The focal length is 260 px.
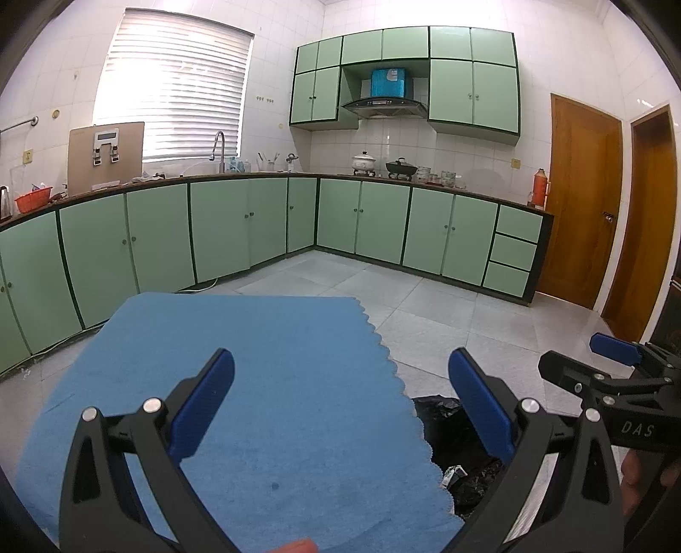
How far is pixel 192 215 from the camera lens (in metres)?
1.45

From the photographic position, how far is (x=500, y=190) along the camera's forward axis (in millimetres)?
2105

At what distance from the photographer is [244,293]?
169.6 centimetres

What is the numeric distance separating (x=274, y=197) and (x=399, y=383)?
6.532ft

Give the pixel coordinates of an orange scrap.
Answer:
[298, 545]

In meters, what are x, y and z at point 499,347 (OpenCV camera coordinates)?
(0.914, 0.392, 1.299)

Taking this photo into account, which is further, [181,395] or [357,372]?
[357,372]

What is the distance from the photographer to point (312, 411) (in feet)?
0.97

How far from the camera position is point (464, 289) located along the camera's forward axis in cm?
205.0

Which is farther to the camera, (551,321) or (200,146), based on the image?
(200,146)

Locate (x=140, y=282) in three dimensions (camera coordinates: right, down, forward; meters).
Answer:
(-1.221, 0.011, 1.232)

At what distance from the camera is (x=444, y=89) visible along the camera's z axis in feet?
5.48

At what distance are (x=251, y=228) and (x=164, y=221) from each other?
728 mm

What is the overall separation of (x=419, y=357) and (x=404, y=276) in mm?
1099

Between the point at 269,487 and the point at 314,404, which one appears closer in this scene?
the point at 269,487

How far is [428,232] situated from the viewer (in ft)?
6.82

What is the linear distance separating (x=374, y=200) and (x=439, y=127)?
0.97m

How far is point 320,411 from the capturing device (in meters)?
0.30
